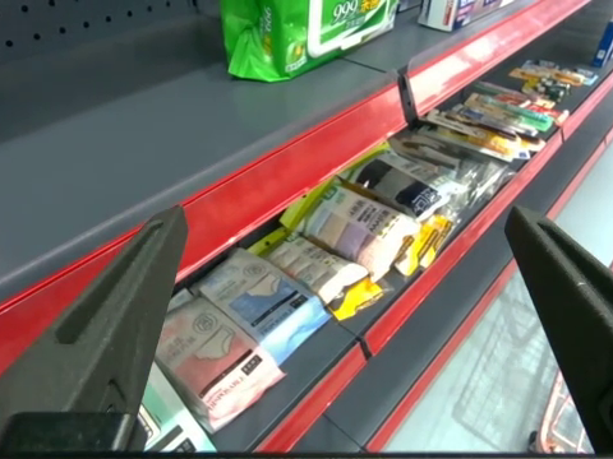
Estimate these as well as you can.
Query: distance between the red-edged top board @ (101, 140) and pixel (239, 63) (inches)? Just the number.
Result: 5.3
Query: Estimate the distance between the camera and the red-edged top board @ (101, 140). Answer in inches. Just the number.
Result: 12.0
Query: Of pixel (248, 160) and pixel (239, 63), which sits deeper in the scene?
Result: pixel (239, 63)
